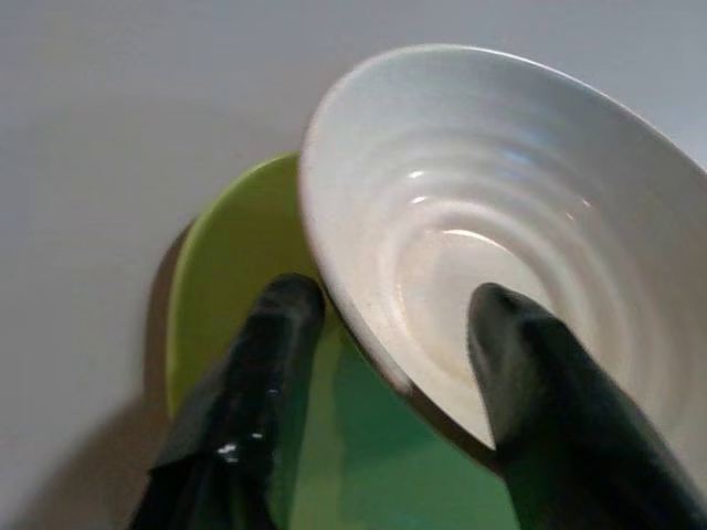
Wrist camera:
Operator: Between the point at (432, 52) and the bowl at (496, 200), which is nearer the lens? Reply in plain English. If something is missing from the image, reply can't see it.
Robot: The point at (432, 52) is nearer.
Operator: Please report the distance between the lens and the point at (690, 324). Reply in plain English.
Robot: The depth is 16 cm.
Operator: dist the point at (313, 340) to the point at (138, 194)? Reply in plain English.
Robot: approx 9 cm
